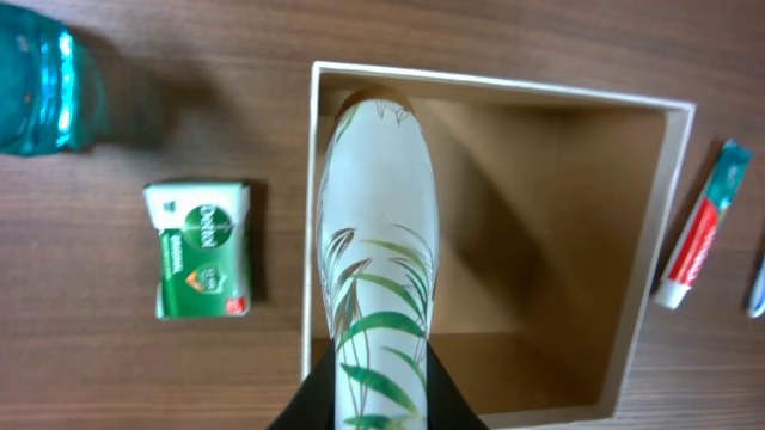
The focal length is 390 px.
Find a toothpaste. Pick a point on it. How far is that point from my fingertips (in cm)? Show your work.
Where the fingertips would meet: at (379, 353), depth ≈ 9.5 cm
Toothpaste: at (721, 186), depth ≈ 31.2 cm
Ahead = object depth - fingertip depth = 31.2 - 9.5 = 21.7 cm
Right of the fingertips ≈ 27.6 cm
Down from the fingertips ≈ -5.7 cm
Total distance = √(ahead² + right² + down²) = √(21.7² + 27.6² + (-5.7)²) = 35.6 cm
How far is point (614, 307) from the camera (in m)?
0.225
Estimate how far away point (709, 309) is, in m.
0.360
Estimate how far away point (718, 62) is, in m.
0.299
